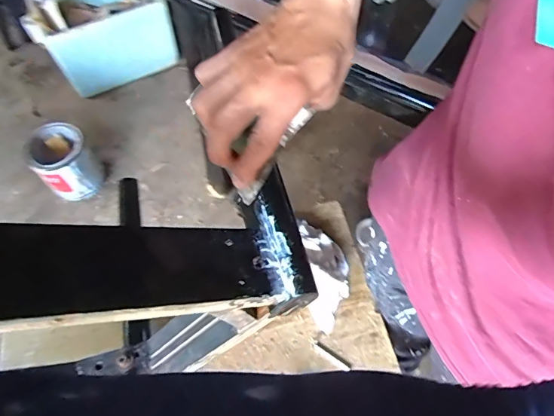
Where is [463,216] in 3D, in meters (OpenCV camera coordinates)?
(0.160, 0.007, 0.361)

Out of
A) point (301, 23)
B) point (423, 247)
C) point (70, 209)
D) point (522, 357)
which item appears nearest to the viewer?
point (301, 23)

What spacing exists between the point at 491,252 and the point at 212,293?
23.5 centimetres

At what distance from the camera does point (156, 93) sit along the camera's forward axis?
156.1 centimetres

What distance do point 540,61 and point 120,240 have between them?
11.78 inches

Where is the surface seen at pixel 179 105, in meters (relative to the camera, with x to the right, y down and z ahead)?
(-0.349, -0.370, 1.510)

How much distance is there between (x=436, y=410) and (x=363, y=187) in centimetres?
114.9

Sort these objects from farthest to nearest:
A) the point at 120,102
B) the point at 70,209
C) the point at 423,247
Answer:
1. the point at 120,102
2. the point at 70,209
3. the point at 423,247

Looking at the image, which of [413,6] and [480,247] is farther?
[413,6]

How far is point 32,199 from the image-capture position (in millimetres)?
1415

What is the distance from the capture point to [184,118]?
1480 mm

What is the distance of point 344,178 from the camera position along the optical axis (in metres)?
1.391

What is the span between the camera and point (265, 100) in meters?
0.310

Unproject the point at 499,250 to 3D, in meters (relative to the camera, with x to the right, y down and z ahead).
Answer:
(0.181, 0.035, 0.342)

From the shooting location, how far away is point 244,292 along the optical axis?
35.1 cm

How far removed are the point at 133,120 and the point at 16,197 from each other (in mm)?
454

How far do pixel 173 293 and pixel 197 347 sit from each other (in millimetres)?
201

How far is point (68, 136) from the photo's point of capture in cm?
128.4

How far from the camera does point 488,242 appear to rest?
349 millimetres

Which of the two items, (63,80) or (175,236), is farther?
(63,80)

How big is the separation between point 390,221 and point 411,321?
0.763 feet

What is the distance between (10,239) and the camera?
281 mm

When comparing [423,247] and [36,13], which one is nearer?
[423,247]
